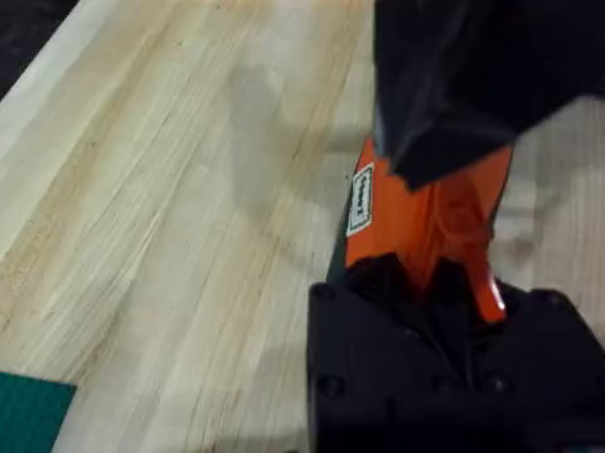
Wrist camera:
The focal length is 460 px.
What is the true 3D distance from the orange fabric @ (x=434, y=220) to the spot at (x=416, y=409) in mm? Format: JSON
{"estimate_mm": 77}
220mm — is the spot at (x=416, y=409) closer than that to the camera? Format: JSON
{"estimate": true}
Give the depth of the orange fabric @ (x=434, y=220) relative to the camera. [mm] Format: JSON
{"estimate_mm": 168}
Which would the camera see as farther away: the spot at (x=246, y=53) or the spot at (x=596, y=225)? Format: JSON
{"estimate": "spot at (x=246, y=53)"}
